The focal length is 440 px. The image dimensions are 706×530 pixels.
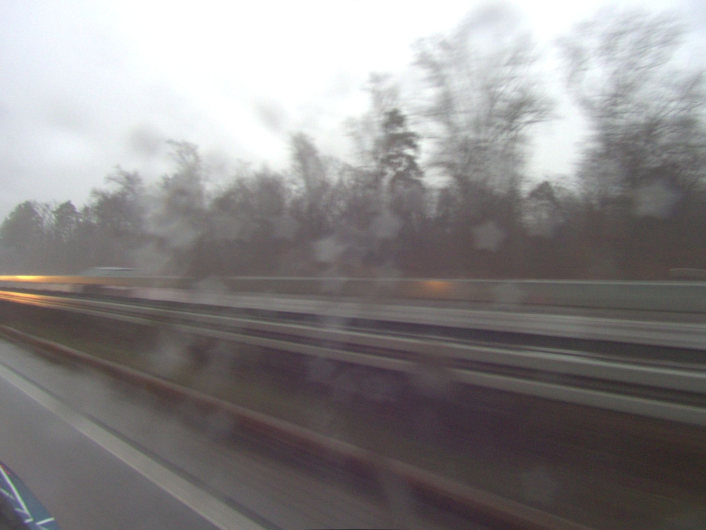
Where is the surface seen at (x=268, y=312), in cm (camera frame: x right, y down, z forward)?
(-125, 68, 652)

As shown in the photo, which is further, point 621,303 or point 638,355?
point 638,355

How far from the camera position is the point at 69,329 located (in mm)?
9991

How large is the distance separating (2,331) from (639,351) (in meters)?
13.0

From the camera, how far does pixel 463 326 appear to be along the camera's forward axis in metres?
4.26

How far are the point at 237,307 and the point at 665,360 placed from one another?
5.42 m

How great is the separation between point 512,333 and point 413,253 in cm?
119

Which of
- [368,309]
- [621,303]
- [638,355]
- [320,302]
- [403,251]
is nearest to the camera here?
[621,303]

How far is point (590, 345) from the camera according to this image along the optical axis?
3693 millimetres

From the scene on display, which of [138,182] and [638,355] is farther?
[138,182]

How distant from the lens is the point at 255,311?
21.9 ft

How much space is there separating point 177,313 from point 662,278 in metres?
7.31

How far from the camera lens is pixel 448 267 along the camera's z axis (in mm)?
3836

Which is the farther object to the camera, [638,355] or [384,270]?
[384,270]

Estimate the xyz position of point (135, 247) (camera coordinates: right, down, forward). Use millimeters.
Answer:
(-32850, -2624, 67090)

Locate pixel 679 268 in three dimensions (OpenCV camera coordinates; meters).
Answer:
(2.09, 0.02, 2.79)

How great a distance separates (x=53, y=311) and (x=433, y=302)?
1098cm

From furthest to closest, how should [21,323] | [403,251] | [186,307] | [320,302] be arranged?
[21,323] > [186,307] > [320,302] > [403,251]

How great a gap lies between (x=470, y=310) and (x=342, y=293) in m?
1.50

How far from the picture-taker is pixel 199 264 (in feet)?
206

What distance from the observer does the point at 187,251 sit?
6127cm

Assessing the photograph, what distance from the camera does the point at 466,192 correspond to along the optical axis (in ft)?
120

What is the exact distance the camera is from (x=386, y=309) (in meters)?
4.38
